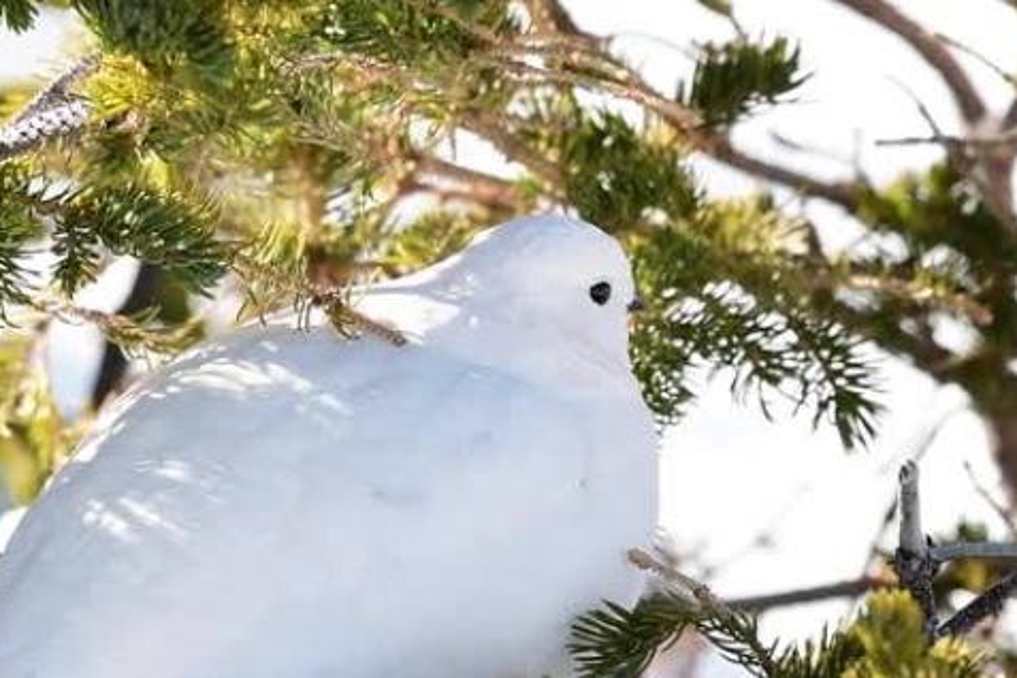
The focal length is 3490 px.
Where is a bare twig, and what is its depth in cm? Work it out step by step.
Pixel: (915, 546)
Opposite edges: (902, 465), (930, 634)
Span in the image = √((930 − 902)² + (634 − 465)²) = 171 px
Real span ≈ 5.2 cm
Depth = focal length × real span / span in the image = 3490 × 5.2 / 171 = 106.1 cm
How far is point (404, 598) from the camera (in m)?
1.054
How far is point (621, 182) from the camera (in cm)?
134.5
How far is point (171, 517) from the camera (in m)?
1.060
